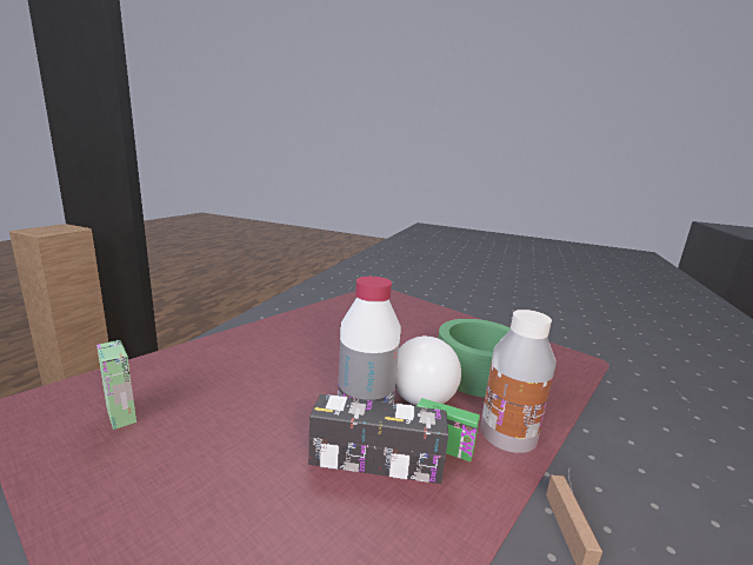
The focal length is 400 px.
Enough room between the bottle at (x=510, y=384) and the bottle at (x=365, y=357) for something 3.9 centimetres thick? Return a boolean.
true
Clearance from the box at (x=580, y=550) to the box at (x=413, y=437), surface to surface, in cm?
7.9
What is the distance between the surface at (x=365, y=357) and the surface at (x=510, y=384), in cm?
12.1
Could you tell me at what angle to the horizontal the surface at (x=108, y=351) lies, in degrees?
0
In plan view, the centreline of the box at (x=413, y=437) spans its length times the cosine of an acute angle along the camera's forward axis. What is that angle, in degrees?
85
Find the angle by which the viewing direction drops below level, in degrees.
18
